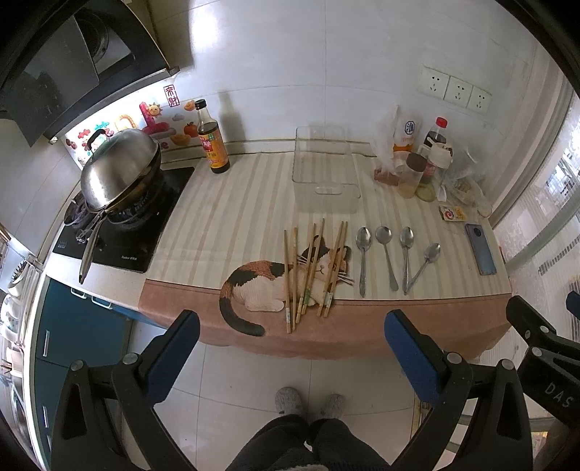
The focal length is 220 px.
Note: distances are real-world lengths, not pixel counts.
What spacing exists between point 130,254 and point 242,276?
33.2cm

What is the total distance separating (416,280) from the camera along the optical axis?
407 millimetres

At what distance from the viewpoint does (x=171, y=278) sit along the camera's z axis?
0.432m

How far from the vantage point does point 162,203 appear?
0.547 meters

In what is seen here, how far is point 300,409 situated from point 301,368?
25.2 cm

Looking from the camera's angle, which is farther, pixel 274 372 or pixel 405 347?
pixel 274 372

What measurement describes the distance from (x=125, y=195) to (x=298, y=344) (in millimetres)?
531

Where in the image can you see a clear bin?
[322, 173]

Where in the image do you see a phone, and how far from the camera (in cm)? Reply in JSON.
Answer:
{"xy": [479, 247], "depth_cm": 42.1}

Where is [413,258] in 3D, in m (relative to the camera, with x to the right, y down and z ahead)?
(0.265, 0.027, 0.432)

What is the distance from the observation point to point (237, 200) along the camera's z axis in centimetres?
53.4

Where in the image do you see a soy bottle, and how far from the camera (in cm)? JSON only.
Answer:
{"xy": [212, 142], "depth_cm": 51.1}

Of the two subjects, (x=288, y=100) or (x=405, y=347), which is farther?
(x=288, y=100)

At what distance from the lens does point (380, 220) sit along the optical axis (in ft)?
1.583

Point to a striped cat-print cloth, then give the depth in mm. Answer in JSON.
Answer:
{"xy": [362, 318], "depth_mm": 381}

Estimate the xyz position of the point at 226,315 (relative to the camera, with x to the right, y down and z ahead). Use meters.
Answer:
(-0.124, 0.130, 0.389)

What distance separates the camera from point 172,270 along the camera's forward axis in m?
0.442

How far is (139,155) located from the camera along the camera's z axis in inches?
16.89

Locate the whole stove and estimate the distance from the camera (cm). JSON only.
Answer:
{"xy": [119, 232], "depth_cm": 50.4}

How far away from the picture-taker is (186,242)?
479 millimetres

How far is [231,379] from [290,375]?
35.0 cm
